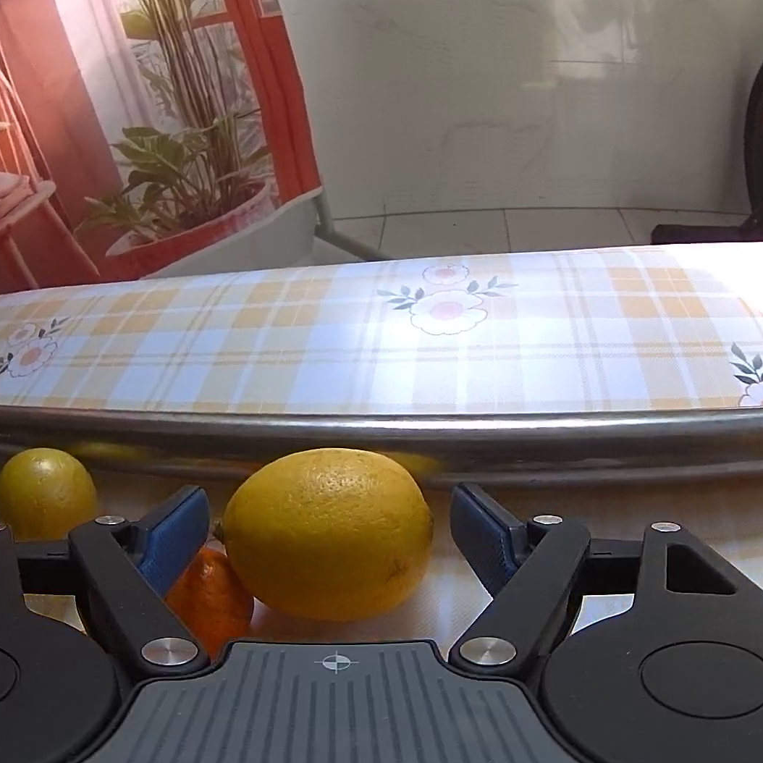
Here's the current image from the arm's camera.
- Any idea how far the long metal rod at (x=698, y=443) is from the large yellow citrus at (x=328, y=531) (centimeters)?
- 13.1 cm
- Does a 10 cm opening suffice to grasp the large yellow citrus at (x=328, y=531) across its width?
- yes
